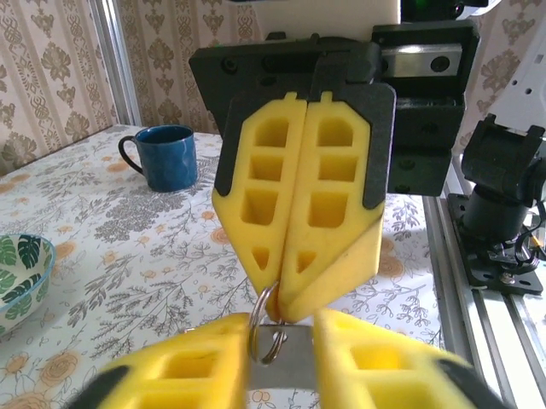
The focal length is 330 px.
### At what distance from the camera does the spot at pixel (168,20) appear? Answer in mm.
717

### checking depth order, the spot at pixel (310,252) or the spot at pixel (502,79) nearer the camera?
spot at pixel (310,252)

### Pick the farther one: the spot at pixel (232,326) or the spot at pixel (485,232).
spot at pixel (485,232)

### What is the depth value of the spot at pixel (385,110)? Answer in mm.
96

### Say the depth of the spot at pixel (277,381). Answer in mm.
88

